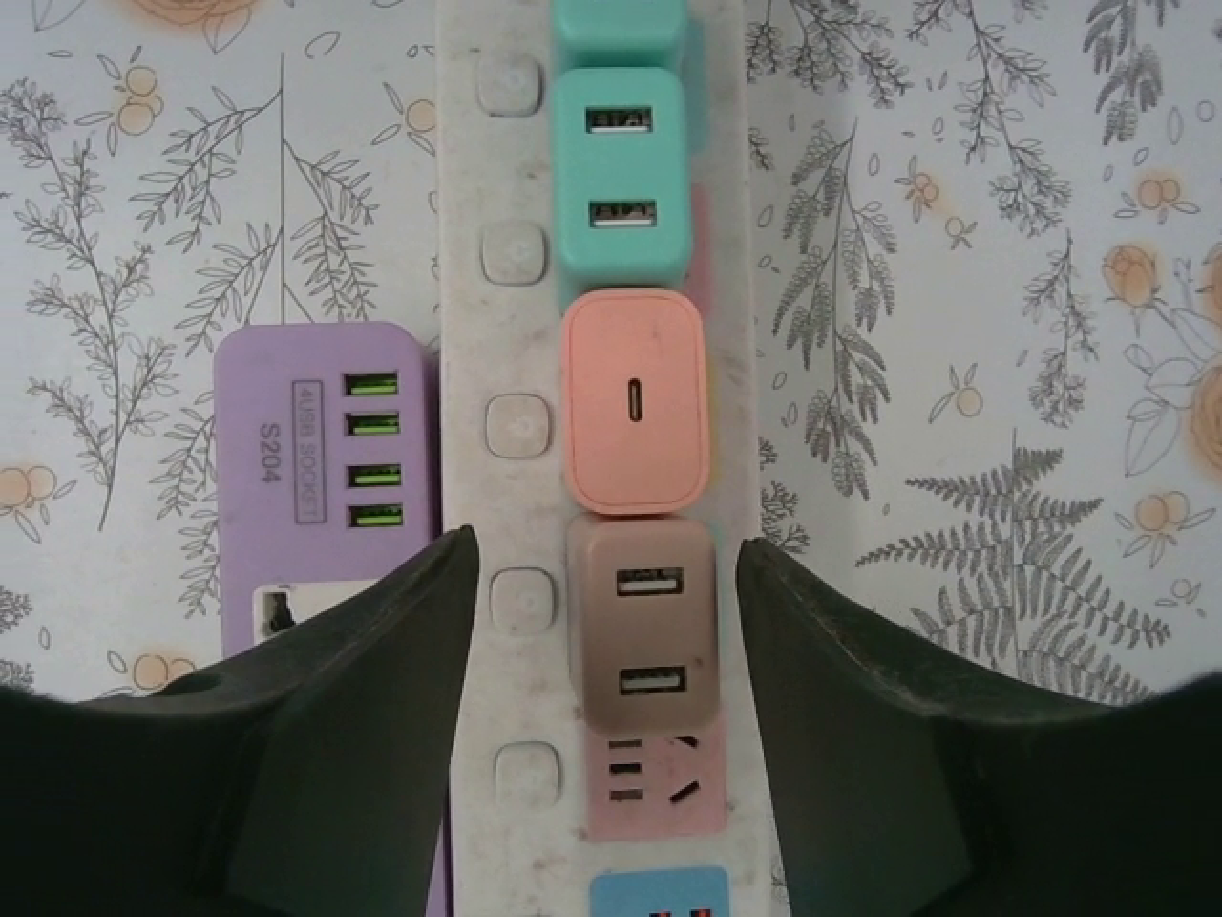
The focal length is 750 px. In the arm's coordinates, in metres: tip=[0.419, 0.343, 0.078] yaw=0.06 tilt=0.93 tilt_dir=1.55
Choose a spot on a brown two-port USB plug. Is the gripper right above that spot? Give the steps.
Brown two-port USB plug: at (644, 621)
Spot straight below the gripper: (606, 552)
Offset right in the image: about 0.006 m
Offset up in the image: about -0.012 m
Image right, in the arm's axes = (cos(yaw), sin(yaw)) = (cos(0.06), sin(0.06)) = (0.998, 0.060)
Image up, in the arm's axes = (-sin(yaw), cos(yaw)) = (-0.060, 0.998)
Move = offset right * image right + offset up * image up = 0.006 * (0.998, 0.060) + (-0.012) * (-0.060, 0.998) = (0.007, -0.012) m
New position = tip + move = (0.419, 0.343) + (0.007, -0.012) = (0.426, 0.331) m
Length of the move = sqrt(0.007^2 + (-0.012)^2) = 0.014 m
Lined up (within 0.02 m)? 0.014 < 0.02, so yes
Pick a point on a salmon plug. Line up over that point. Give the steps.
Salmon plug: at (636, 402)
Spot straight below the gripper: (606, 552)
Offset right in the image: about 0.005 m
Offset up in the image: about 0.029 m
Image right, in the arm's axes = (cos(yaw), sin(yaw)) = (cos(0.06), sin(0.06)) = (0.998, 0.060)
Image up, in the arm's axes = (-sin(yaw), cos(yaw)) = (-0.060, 0.998)
Move = offset right * image right + offset up * image up = 0.005 * (0.998, 0.060) + 0.029 * (-0.060, 0.998) = (0.003, 0.029) m
New position = tip + move = (0.419, 0.343) + (0.003, 0.029) = (0.422, 0.372) m
Length of the move = sqrt(0.003^2 + 0.029^2) = 0.029 m
Already lined up (within 0.02 m)? 0.029 >= 0.02, so no
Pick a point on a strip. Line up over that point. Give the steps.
Strip: at (506, 495)
Spot straight below the gripper: (606, 552)
Offset right in the image: about -0.020 m
Offset up in the image: about 0.011 m
Image right, in the arm's axes = (cos(yaw), sin(yaw)) = (cos(0.06), sin(0.06)) = (0.998, 0.060)
Image up, in the arm's axes = (-sin(yaw), cos(yaw)) = (-0.060, 0.998)
Move = offset right * image right + offset up * image up = -0.020 * (0.998, 0.060) + 0.011 * (-0.060, 0.998) = (-0.021, 0.010) m
New position = tip + move = (0.419, 0.343) + (-0.021, 0.010) = (0.398, 0.353) m
Length of the move = sqrt((-0.021)^2 + 0.010^2) = 0.023 m
Already lined up (within 0.02 m)? 0.023 >= 0.02, so no
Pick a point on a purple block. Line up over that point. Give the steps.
Purple block: at (325, 478)
Spot straight below the gripper: (606, 552)
Offset right in the image: about -0.063 m
Offset up in the image: about 0.015 m
Image right, in the arm's axes = (cos(yaw), sin(yaw)) = (cos(0.06), sin(0.06)) = (0.998, 0.060)
Image up, in the arm's axes = (-sin(yaw), cos(yaw)) = (-0.060, 0.998)
Move = offset right * image right + offset up * image up = -0.063 * (0.998, 0.060) + 0.015 * (-0.060, 0.998) = (-0.064, 0.011) m
New position = tip + move = (0.419, 0.343) + (-0.064, 0.011) = (0.355, 0.354) m
Length of the move = sqrt((-0.064)^2 + 0.011^2) = 0.065 m
Already lined up (within 0.02 m)? 0.065 >= 0.02, so no
